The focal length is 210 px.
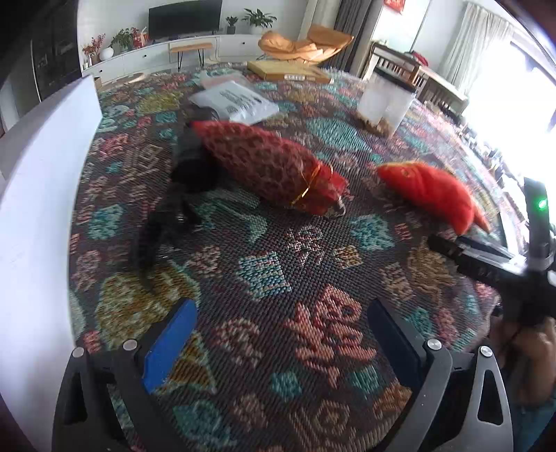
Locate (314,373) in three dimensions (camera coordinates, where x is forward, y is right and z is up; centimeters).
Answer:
(12.9, 2.4, -9.6)

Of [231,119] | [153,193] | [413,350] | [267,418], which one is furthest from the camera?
[231,119]

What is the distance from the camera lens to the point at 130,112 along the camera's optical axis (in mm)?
258

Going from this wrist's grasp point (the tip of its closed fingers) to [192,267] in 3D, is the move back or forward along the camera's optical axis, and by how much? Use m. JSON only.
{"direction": "forward", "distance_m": 0.023}

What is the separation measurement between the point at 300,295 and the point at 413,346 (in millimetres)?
101

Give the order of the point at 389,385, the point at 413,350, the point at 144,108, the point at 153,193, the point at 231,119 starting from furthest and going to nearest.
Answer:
the point at 144,108 > the point at 231,119 > the point at 153,193 > the point at 389,385 > the point at 413,350

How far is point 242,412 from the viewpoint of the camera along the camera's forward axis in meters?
0.107

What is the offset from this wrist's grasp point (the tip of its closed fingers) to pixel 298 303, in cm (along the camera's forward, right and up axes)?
(2.4, 1.3, -1.4)

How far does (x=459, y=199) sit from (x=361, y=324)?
193 millimetres

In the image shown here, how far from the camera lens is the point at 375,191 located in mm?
238

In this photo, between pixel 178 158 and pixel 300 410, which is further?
pixel 178 158

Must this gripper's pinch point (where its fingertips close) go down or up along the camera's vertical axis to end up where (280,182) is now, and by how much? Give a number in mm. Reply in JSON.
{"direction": "up", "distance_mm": 78}

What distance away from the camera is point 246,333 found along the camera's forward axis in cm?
13.7

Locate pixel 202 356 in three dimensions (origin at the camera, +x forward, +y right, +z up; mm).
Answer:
(123, -53, -80)

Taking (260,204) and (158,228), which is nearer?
(158,228)

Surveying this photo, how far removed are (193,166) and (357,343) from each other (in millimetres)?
194

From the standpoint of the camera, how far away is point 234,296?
149mm

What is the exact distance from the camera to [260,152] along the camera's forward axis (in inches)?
6.07

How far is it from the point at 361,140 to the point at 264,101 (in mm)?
160

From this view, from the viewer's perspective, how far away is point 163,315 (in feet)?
0.429

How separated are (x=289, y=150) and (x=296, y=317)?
0.413 ft

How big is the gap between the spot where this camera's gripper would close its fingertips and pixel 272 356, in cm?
4.6

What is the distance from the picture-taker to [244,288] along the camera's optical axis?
0.153 metres

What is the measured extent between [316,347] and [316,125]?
0.299 meters

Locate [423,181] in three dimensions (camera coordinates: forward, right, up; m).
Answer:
(0.201, 0.165, 0.066)

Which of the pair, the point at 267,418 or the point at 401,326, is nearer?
the point at 401,326

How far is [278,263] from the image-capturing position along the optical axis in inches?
6.64
